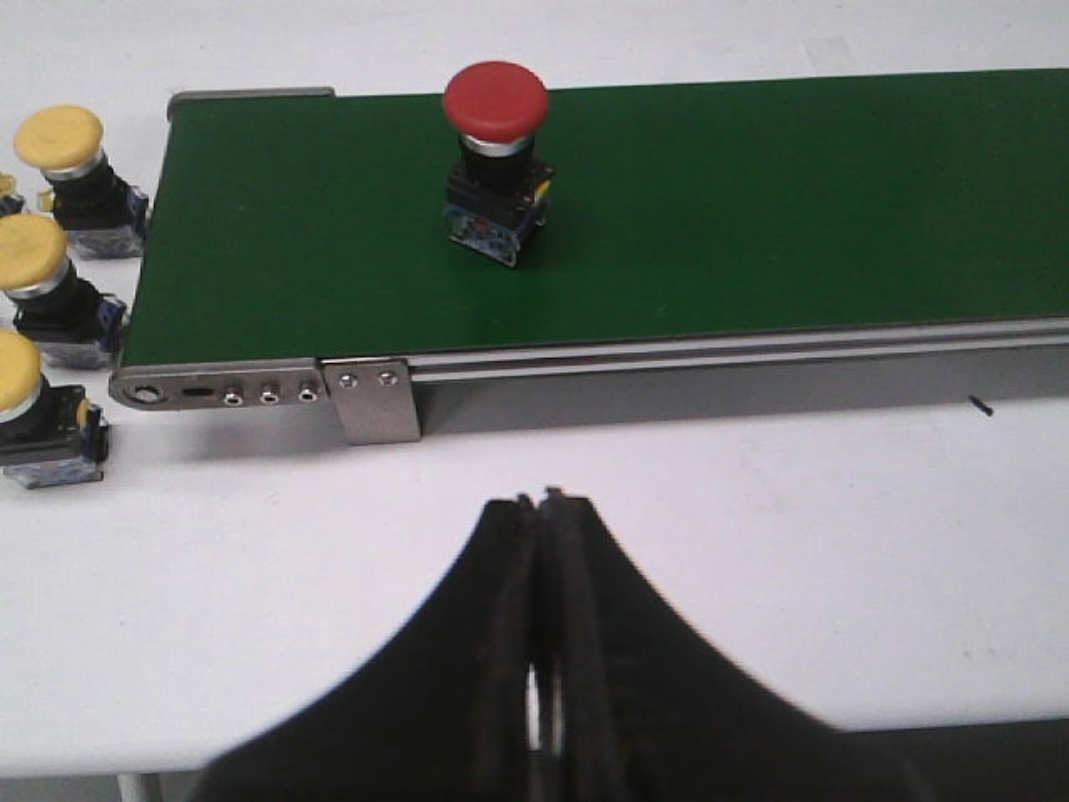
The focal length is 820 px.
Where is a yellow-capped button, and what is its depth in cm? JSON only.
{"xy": [60, 137], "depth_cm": 37.2}
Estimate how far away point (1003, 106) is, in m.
0.409
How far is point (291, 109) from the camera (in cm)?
39.4
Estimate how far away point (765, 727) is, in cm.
6.5
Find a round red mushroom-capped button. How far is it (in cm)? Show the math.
Pixel: (495, 99)
Opposite edges: (445, 102), (548, 102)
Span in pixels = 548 - 445 = 103 px
True span: about 3.7 cm
Distance from the camera = focal length * true span / span in pixels = 820 * 3.7 / 103 = 29.5 cm
